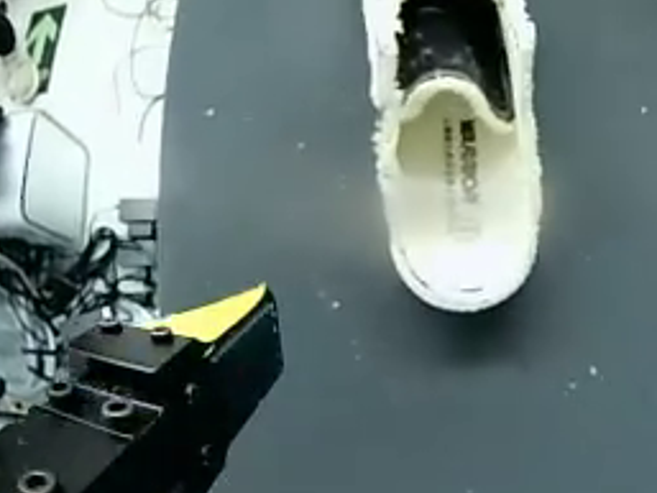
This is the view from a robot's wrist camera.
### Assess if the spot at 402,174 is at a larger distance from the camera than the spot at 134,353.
Yes

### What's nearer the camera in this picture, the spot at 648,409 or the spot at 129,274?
The spot at 648,409

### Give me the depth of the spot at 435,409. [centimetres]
28 centimeters

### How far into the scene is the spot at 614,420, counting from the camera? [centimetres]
26 centimeters

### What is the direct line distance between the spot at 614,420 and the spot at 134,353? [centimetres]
27 centimeters

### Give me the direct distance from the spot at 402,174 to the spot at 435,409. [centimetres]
13 centimeters

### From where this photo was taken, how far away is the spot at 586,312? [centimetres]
27 centimeters

